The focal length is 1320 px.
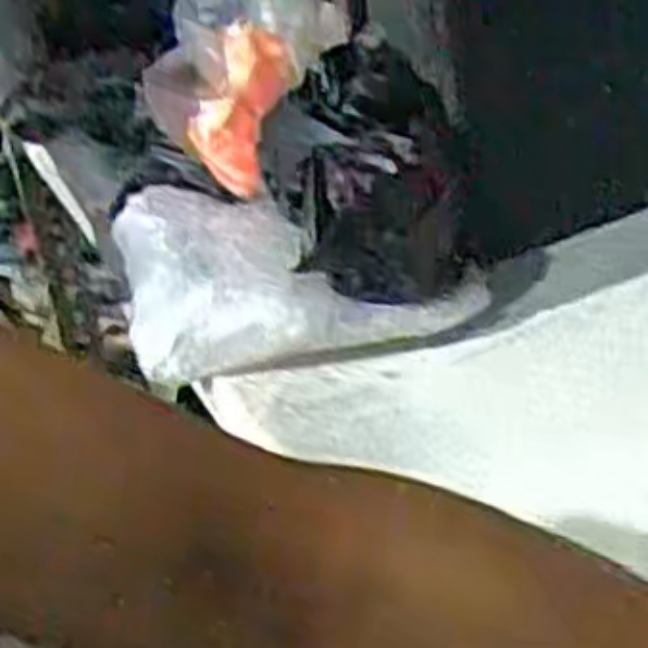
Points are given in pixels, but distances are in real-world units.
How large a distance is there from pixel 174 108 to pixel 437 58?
0.17 metres

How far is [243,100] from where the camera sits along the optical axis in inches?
33.01

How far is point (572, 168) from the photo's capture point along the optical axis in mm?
934

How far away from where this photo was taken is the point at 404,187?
753 mm

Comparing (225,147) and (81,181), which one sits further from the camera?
(81,181)

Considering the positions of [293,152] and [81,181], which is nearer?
[293,152]

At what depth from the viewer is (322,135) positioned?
77.3cm

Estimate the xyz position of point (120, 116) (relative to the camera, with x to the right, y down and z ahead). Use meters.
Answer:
(-0.138, -0.141, 0.943)

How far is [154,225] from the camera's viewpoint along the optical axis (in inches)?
33.98

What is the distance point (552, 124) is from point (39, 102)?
1.149 feet

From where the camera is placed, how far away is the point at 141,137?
92.6 cm

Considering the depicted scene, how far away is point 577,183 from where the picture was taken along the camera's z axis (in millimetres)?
939

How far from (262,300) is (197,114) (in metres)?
0.14

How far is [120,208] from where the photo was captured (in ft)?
2.99

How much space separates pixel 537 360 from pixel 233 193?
0.745 ft

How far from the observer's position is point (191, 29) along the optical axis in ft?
2.92

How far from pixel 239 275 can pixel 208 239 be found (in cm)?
3.9

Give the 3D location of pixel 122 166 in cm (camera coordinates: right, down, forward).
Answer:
(-13.6, -10.6, 93.2)

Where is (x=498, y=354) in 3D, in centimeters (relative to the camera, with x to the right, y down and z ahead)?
(10.2, 1.8, 77.2)

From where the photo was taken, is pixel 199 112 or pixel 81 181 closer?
pixel 199 112

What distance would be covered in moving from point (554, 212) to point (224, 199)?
0.25m
